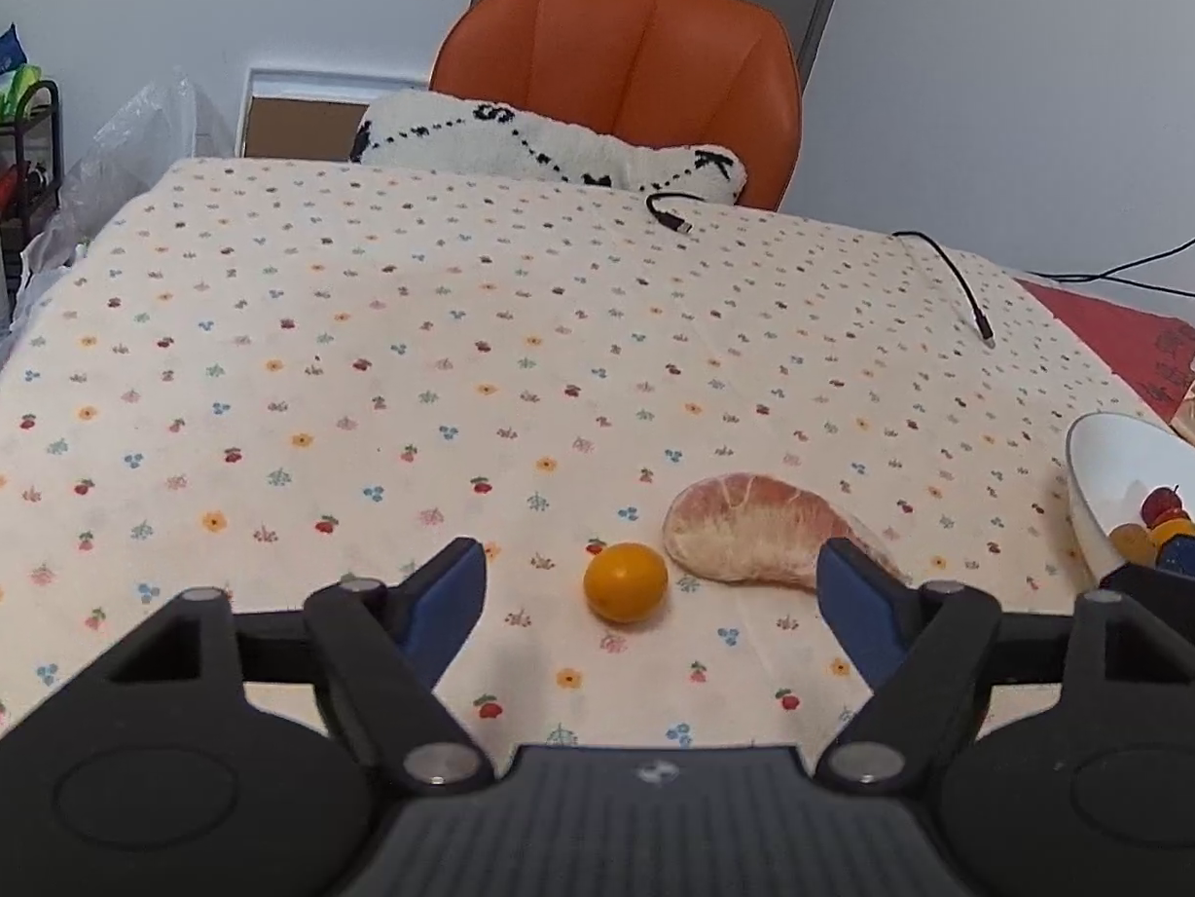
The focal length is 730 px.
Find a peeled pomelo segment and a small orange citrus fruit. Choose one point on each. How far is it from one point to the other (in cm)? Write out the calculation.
Peeled pomelo segment: at (764, 528), depth ~ 23.7 cm
Small orange citrus fruit: at (625, 580), depth ~ 20.1 cm
Difference across the image ~ 4.6 cm
Depth difference = 23.7 - 20.1 = 3.6 cm
Straight-line distance = sqrt(difference across the image**2 + depth difference**2) = sqrt(4.6**2 + 3.6**2) = 5.8 cm
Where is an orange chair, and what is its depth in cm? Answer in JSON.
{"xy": [625, 60], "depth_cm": 88.6}
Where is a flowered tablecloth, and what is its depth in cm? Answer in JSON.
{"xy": [371, 351], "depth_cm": 28.4}
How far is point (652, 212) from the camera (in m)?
0.499
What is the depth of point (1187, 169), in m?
0.827
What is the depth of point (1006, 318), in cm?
53.9
